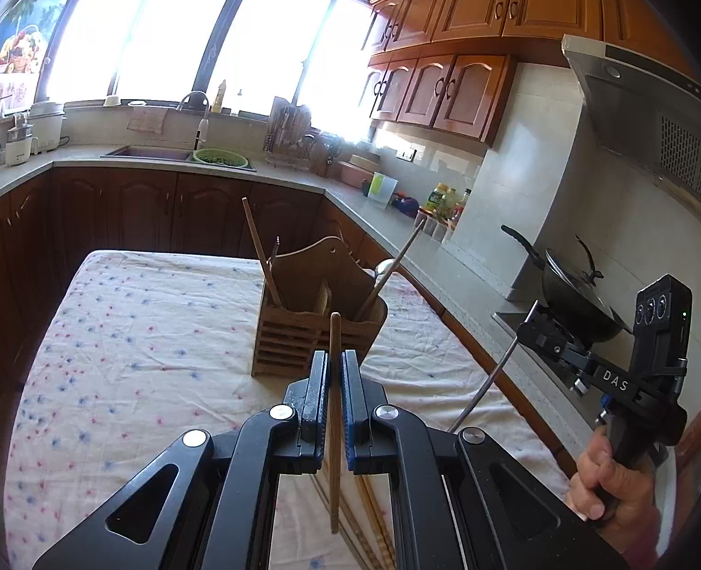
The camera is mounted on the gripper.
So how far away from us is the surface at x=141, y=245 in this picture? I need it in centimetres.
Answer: Along the camera's viewing axis, the surface at x=141, y=245 is 108.6cm out.
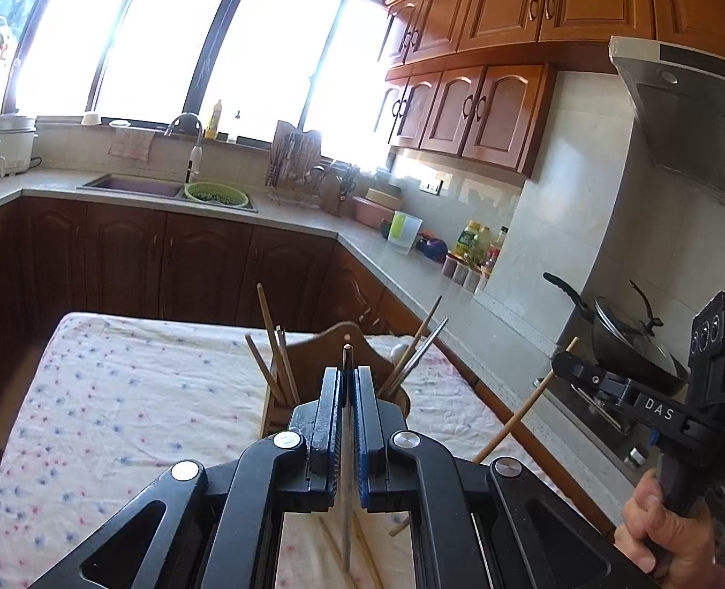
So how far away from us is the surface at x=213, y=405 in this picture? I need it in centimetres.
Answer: Along the camera's viewing axis, the surface at x=213, y=405 is 40.3cm out.
